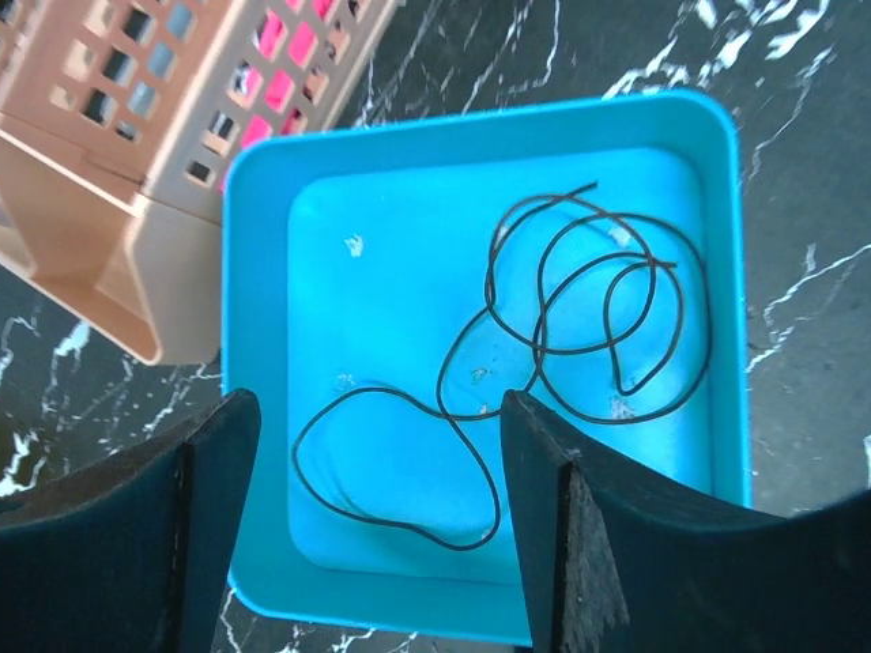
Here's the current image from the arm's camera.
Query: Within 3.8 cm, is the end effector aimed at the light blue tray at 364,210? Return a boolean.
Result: False
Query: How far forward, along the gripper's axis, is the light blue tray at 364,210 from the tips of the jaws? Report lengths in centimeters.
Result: 13.8 cm
